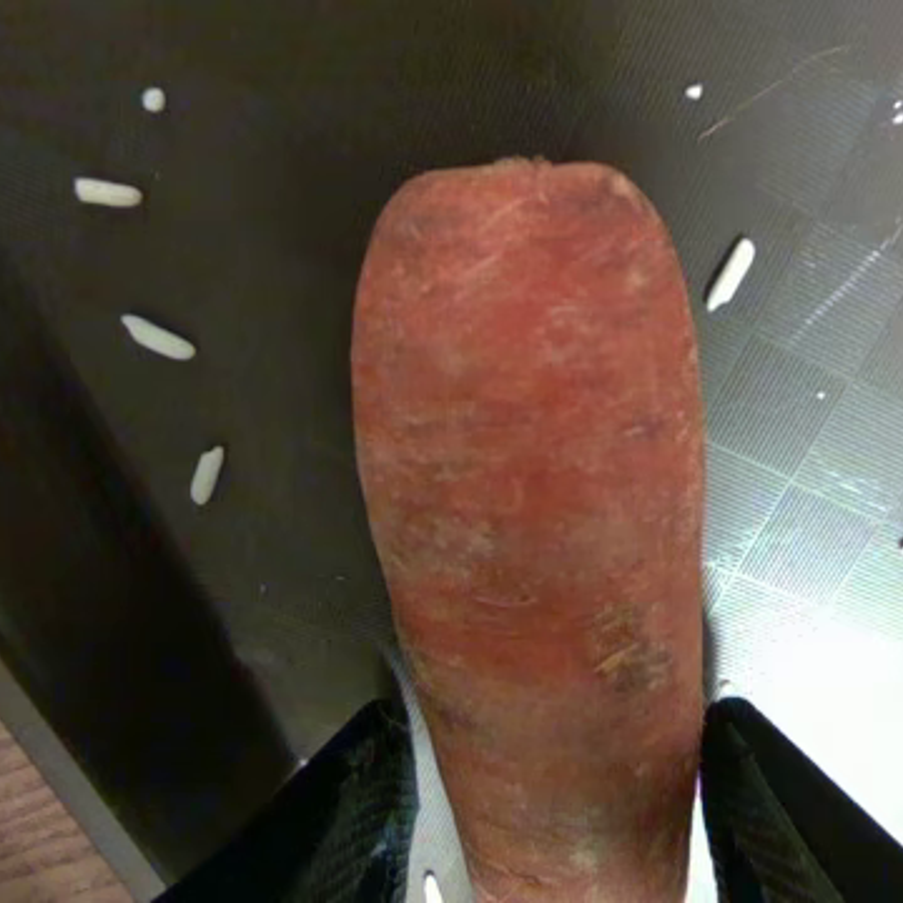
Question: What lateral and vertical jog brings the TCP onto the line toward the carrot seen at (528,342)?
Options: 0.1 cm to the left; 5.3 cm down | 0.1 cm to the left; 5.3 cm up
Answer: 0.1 cm to the left; 5.3 cm up

